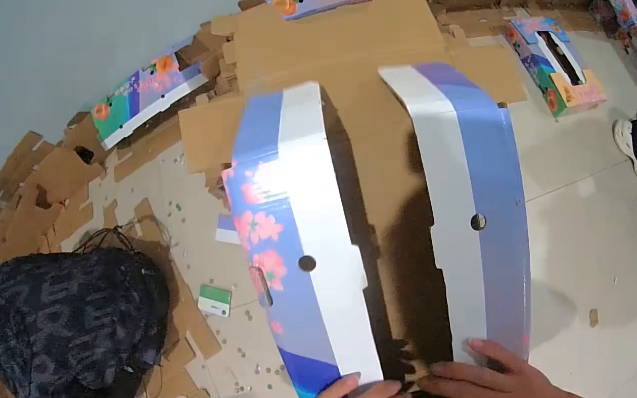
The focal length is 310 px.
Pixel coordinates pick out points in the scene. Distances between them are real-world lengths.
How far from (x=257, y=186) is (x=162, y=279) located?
871 mm

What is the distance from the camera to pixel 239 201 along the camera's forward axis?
0.821 ft

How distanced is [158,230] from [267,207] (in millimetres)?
911

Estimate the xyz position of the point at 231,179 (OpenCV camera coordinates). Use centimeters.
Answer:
(-7.1, -1.7, 25.0)

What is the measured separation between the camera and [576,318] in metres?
0.630

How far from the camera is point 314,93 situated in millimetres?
294

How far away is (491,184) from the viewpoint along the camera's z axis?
0.758ft

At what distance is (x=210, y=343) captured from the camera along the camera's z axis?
85.9 centimetres

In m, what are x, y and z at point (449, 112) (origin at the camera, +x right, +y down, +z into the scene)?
(0.103, -0.073, 0.230)

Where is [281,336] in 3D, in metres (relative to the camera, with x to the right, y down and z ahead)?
(-0.036, 0.123, 0.262)

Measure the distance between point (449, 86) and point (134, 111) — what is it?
40.72 inches

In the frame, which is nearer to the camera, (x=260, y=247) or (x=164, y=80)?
(x=260, y=247)

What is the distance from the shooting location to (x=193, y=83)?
934mm

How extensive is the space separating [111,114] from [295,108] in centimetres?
101.9

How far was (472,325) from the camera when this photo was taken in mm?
244

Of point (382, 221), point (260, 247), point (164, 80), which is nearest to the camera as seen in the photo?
point (260, 247)

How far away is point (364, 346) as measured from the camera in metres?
0.255

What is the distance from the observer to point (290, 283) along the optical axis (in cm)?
25.5

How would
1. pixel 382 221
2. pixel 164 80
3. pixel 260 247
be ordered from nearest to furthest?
pixel 260 247 < pixel 382 221 < pixel 164 80

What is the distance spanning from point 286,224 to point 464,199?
147 millimetres

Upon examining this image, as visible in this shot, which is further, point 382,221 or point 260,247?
point 382,221

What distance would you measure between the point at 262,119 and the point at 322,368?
23.9cm
